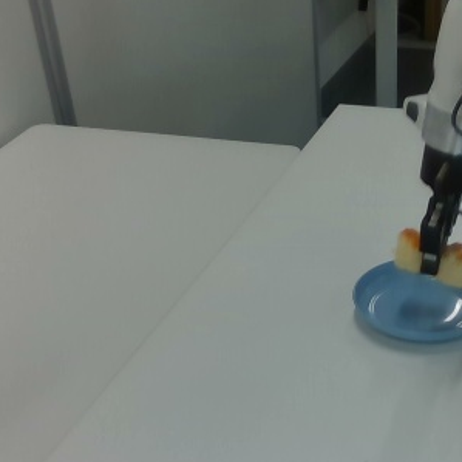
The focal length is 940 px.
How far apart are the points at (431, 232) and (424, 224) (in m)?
0.014
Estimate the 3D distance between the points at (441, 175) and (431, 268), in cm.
13.6
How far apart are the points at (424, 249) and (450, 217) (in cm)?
5.2
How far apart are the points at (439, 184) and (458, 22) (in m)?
0.196
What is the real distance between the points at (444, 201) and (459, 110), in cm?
12.1
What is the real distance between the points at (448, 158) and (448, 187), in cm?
3.9
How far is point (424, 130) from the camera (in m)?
1.136
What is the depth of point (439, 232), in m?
1.160
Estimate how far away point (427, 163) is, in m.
1.155
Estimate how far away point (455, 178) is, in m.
1.144
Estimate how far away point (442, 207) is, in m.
1.168
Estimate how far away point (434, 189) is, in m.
1.161
